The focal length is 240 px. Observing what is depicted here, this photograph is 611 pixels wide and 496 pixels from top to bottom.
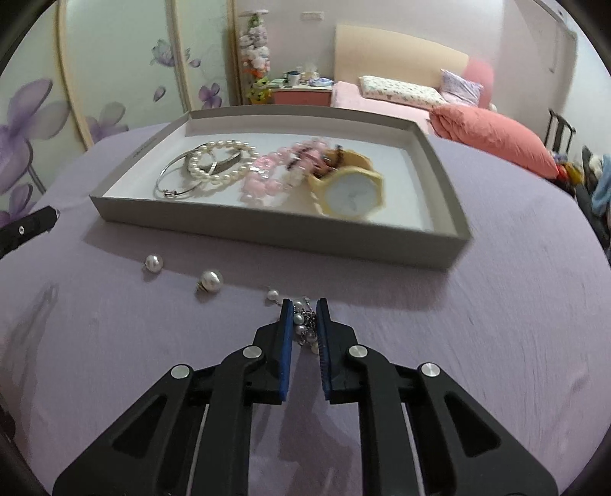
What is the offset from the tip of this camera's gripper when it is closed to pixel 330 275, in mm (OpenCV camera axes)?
(14, -20, 15)

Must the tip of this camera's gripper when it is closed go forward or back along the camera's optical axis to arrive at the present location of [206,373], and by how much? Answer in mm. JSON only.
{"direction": "back", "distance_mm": 59}

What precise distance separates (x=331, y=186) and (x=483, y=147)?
1080mm

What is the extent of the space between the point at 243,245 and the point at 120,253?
0.375 ft

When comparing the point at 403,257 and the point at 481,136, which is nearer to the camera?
the point at 403,257

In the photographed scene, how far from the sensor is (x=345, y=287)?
0.456 ft

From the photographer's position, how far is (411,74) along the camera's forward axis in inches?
56.58

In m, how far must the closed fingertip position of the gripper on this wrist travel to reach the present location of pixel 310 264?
0.03

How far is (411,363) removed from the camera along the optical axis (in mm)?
107

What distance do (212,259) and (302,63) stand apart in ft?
7.11

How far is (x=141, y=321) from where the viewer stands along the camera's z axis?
120 millimetres

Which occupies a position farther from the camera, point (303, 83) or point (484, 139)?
point (303, 83)

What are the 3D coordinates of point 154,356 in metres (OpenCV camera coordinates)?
(-0.088, 0.064, 0.107)

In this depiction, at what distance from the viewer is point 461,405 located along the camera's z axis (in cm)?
4.7

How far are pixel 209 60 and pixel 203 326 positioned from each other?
6.323 feet

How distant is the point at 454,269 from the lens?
146 mm

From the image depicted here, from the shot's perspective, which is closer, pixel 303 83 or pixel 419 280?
pixel 419 280

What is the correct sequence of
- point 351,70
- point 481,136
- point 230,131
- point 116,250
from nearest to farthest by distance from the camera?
point 116,250, point 230,131, point 481,136, point 351,70

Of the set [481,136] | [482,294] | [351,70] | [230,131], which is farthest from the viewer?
[351,70]

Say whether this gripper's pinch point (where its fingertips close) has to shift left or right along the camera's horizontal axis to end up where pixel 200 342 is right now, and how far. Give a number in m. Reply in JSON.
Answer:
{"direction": "left", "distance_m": 0.060}

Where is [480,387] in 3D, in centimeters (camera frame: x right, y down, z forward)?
(10.3, 8.2, 9.0)

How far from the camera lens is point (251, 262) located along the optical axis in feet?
0.49

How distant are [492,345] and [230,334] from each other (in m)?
0.16

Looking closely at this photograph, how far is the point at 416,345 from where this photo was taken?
0.373ft

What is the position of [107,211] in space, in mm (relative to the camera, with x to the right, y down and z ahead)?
(-191, -35, 166)

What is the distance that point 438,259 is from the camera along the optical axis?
0.446 ft

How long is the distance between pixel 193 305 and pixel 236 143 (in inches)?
6.95
